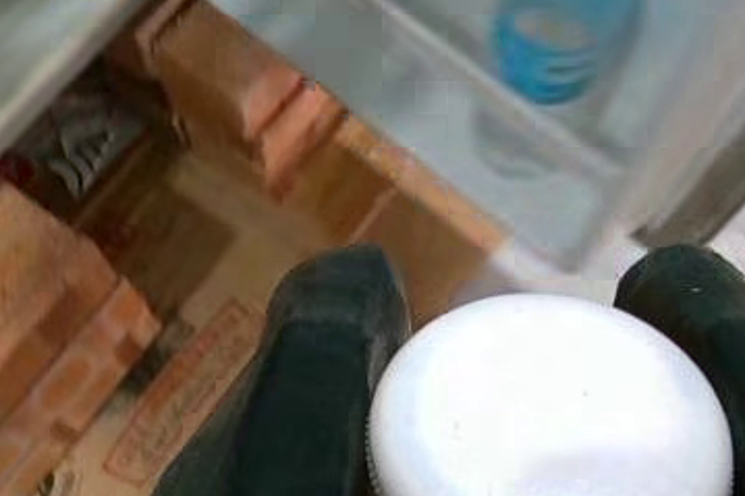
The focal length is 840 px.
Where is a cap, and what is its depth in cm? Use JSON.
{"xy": [553, 459], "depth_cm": 6.3}
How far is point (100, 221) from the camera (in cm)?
85.3
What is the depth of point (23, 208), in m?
0.633
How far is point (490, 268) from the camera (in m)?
0.869
